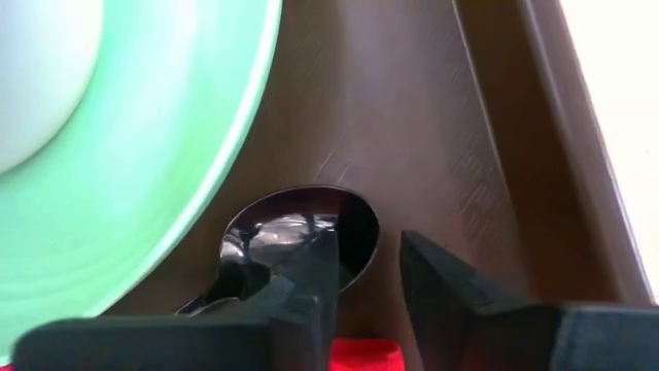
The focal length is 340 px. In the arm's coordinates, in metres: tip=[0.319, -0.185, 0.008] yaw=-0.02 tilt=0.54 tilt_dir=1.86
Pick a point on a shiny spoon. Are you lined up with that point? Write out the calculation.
Shiny spoon: pixel (299, 232)
Where the gripper would land: (369, 242)
Error right in the picture ≈ -0.026 m
Error up in the picture ≈ 0.003 m
Picture right, in the arm's axes = (cos(yaw), sin(yaw)) = (cos(-0.02), sin(-0.02)) = (1.000, -0.020)
Picture up, in the arm's axes = (-sin(yaw), cos(yaw)) = (0.020, 1.000)
Move = error right · picture right + error up · picture up = -0.026 · (1.000, -0.020) + 0.003 · (0.020, 1.000) = (-0.026, 0.004) m
Target = tip + move = (0.319, -0.185) + (-0.026, 0.004) = (0.293, -0.181) m
Length of the move = √((-0.026)² + 0.004²) = 0.026 m
Lined up (within 0.02 m)? 0.026 ≥ 0.02, so no
